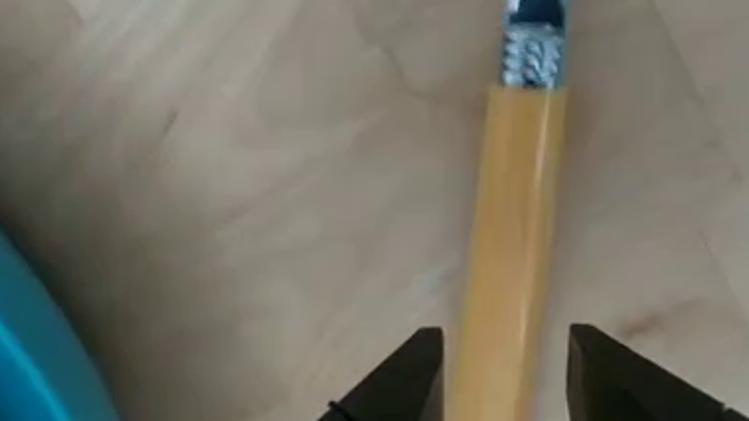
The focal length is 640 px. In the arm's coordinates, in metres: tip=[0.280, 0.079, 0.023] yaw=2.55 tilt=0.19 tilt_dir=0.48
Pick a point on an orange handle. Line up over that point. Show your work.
Orange handle: at (510, 246)
Going straight down, the gripper lands at: (505, 270)
Gap right in the picture ≈ 0.001 m
Gap up in the picture ≈ 0.006 m
Picture right, in the arm's axes = (cos(yaw), sin(yaw)) = (cos(2.55), sin(2.55)) = (-0.830, 0.558)
Picture up, in the arm's axes = (-sin(yaw), cos(yaw)) = (-0.558, -0.830)
Move = gap right × picture right + gap up × picture up = 0.001 × (-0.830, 0.558) + 0.006 × (-0.558, -0.830) = (-0.004, -0.004) m
Target = tip + move = (0.280, 0.079) + (-0.004, -0.004) = (0.276, 0.075) m
Distance to move = √((-0.004)² + (-0.004)²) = 0.006 m
Lined up to begin with (within 0.02 m)? 0.006 < 0.02, so yes
